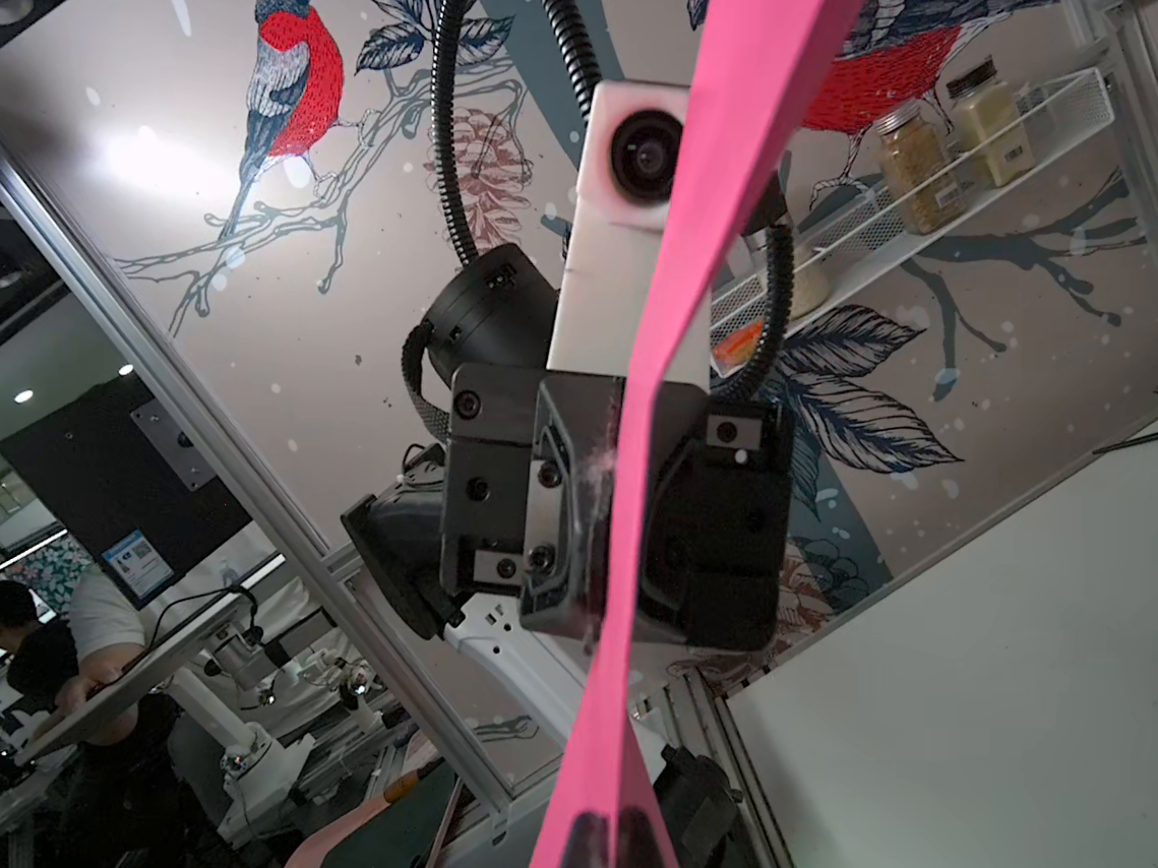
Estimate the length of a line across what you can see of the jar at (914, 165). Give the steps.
True span ~ 11.4 cm
Edges: (894, 110), (939, 229)
Apparent span = sqrt((939 - 894)**2 + (229 - 110)**2) = 127 px
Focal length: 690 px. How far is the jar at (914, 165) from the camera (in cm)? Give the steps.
Depth = focal length * true span / apparent span = 690 * 11.4 / 127 = 61.9 cm
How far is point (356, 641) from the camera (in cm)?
78.4
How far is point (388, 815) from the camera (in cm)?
98.3
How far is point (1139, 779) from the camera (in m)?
0.479
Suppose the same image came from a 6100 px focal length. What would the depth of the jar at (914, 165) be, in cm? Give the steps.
Depth = focal length * true span / apparent span = 6100 * 11.4 / 127 = 547.6 cm
